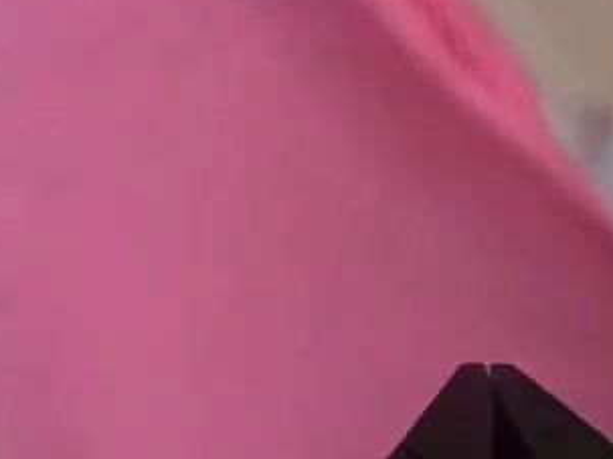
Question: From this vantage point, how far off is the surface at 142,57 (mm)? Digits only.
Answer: 156

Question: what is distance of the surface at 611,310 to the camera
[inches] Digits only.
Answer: 4.8

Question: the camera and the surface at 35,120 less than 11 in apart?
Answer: Yes

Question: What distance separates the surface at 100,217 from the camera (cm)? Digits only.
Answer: 15.7

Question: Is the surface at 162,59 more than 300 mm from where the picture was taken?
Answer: No

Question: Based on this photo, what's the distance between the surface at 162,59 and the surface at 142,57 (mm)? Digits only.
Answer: 5

